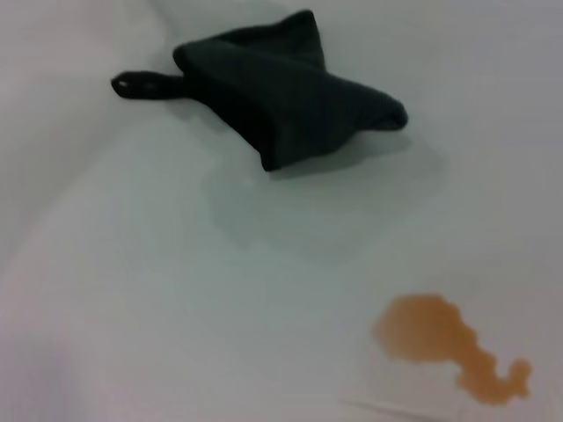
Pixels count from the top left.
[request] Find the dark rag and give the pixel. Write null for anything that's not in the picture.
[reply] (x=281, y=97)
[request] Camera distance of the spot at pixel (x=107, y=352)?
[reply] 9.6 in
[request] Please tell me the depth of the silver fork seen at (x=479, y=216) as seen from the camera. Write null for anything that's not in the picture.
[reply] null
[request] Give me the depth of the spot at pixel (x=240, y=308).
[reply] 9.9 in
